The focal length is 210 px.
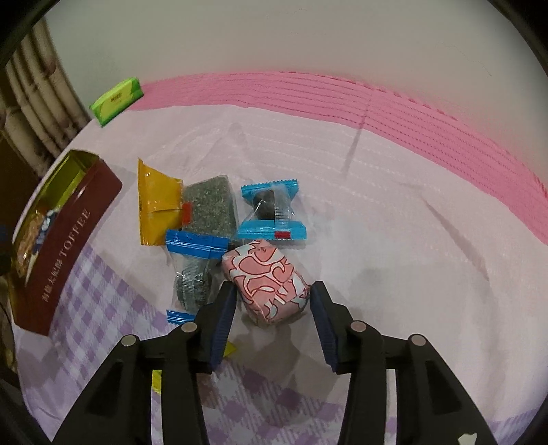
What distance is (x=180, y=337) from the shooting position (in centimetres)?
7.0

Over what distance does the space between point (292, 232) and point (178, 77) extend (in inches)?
17.62

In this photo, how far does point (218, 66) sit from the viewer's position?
30.0cm

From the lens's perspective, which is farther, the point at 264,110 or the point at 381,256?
the point at 264,110

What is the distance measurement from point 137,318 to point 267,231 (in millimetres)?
118

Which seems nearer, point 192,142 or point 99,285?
point 99,285

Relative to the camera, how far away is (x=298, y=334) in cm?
11.7

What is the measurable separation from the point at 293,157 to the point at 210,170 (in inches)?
3.04

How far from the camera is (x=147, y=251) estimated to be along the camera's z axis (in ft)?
0.500

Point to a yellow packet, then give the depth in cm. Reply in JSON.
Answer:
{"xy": [154, 202], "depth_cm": 12.8}

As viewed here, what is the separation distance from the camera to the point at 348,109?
0.722 ft

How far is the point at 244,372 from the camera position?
0.107 meters

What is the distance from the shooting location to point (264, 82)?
26.9 centimetres

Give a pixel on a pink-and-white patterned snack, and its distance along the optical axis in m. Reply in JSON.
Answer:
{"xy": [267, 277], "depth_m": 0.115}

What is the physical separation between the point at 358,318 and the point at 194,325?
97 mm

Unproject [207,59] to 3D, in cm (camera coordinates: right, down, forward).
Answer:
(-12.5, -33.4, 29.1)

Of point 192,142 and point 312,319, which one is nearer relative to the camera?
point 312,319

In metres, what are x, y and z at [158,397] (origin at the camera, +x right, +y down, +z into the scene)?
(-0.078, 0.113, 0.096)

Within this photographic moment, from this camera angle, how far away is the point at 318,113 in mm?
220

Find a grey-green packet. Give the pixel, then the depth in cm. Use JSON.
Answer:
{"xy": [209, 205], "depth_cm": 13.9}
